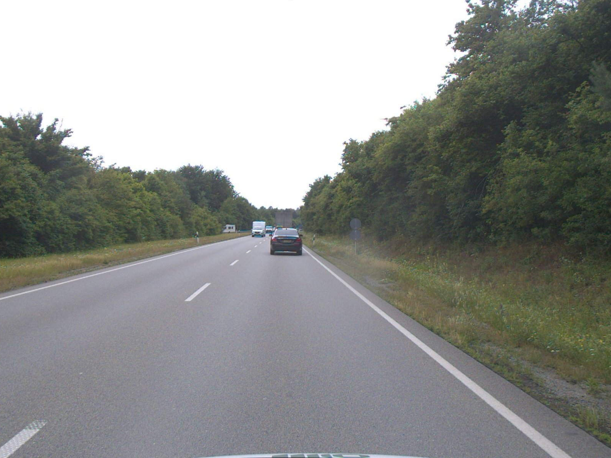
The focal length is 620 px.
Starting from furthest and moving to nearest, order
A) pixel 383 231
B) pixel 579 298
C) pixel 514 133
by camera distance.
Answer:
pixel 383 231 → pixel 514 133 → pixel 579 298

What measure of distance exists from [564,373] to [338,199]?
6440 cm

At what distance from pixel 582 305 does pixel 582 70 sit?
7.56 m

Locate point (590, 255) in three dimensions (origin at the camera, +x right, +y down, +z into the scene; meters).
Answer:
(6.83, 0.61, 14.99)

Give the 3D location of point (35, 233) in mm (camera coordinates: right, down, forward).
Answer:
(-16887, 262, 38078)

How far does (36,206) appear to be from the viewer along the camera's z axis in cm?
3890

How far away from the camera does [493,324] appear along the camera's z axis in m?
10.8

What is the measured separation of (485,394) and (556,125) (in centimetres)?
1430

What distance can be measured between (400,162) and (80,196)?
29108 mm

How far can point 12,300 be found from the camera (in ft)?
40.5

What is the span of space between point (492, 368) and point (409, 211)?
29.7 meters

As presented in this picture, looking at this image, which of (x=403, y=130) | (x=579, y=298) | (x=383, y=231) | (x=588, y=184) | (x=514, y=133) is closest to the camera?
(x=579, y=298)

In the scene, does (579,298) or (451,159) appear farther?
(451,159)

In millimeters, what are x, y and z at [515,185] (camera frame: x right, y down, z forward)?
(5823, -1151, 17254)

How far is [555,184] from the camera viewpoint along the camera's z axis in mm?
16317

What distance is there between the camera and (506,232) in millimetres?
19431

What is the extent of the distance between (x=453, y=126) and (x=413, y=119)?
36.9 feet

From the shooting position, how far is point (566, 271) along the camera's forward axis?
15.0 metres

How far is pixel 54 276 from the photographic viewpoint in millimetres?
17944

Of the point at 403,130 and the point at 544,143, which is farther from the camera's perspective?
the point at 403,130

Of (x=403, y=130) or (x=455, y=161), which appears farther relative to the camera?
(x=403, y=130)

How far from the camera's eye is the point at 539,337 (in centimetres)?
849

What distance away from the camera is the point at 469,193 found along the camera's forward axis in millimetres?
23116
